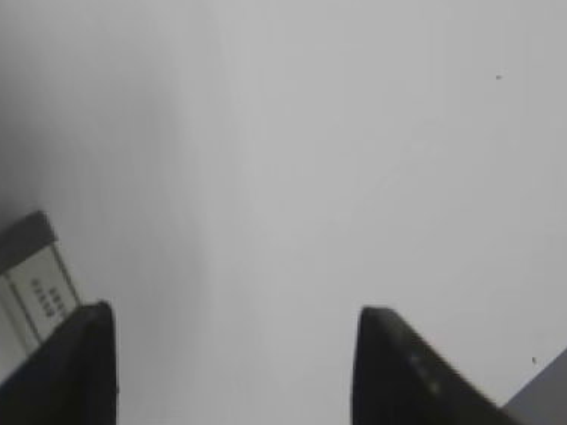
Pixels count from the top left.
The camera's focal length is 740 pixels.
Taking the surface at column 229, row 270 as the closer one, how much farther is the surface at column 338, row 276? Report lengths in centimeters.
3.8
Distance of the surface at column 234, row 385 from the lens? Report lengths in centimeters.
24.0
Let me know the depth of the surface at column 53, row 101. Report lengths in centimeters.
17.1
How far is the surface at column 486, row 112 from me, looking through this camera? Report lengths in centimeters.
30.6
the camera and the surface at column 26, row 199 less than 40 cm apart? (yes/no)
Yes
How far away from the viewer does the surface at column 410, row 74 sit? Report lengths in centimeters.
26.5
